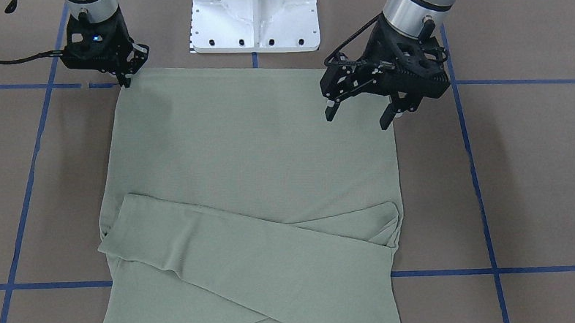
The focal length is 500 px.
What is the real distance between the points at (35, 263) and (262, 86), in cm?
52.0
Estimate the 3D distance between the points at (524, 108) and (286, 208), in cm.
52.9
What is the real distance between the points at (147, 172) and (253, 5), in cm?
38.5
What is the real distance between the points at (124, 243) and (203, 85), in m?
0.351
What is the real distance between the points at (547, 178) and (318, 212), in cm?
43.8
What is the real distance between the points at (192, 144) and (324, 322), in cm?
40.4
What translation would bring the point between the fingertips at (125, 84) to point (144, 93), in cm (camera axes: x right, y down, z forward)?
3.8, 1.8, -0.3
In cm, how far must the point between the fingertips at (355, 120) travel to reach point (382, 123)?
4.4
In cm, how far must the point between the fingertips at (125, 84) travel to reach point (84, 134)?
12.9
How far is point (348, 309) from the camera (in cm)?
81.5
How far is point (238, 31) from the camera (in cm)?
103.6
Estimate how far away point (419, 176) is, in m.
0.929
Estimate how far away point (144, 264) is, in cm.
81.5
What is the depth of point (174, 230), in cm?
85.5
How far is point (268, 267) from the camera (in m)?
0.835
